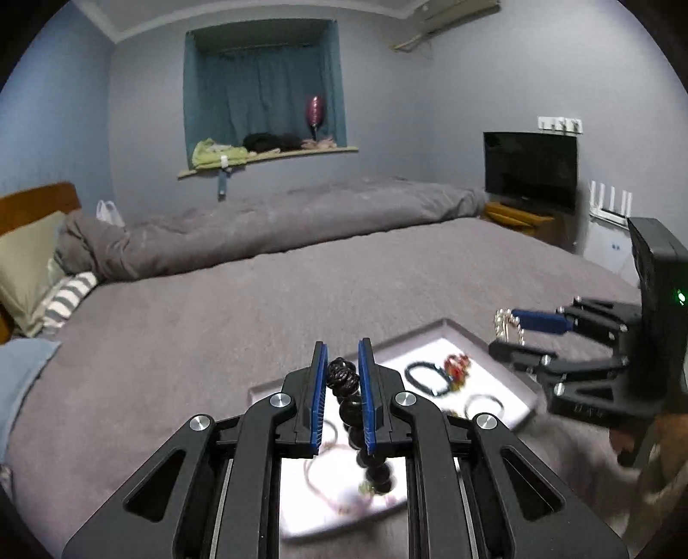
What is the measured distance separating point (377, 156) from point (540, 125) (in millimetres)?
1562

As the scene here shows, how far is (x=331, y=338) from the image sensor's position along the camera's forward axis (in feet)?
1.372

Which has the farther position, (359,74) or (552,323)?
(359,74)

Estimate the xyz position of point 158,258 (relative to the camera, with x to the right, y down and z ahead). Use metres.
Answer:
(-0.600, -0.083, 0.705)

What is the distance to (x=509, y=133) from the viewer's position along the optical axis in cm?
122.8

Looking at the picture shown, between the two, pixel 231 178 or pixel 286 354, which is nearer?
pixel 286 354

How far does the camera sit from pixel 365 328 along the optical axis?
433 millimetres

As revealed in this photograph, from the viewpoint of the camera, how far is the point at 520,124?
4.162 feet

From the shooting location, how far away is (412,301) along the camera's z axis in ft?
1.614

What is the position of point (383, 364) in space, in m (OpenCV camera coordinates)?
(0.054, 0.109, 0.348)

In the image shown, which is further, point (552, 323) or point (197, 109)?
point (197, 109)

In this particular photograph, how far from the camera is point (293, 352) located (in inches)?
15.50

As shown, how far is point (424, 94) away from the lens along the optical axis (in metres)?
2.054

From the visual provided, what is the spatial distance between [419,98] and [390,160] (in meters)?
0.780

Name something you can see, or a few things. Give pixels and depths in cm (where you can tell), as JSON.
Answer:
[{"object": "black bead bracelet", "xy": [350, 409]}, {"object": "TV", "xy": [531, 170], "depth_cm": 119.0}, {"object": "white tray", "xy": [448, 344], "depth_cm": 36.4}, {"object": "pearl clip", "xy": [507, 325], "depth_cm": 18.9}]

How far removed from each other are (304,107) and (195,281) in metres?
2.616

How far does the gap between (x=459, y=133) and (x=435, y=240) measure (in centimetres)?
172.5

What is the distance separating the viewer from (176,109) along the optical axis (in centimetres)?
152.4
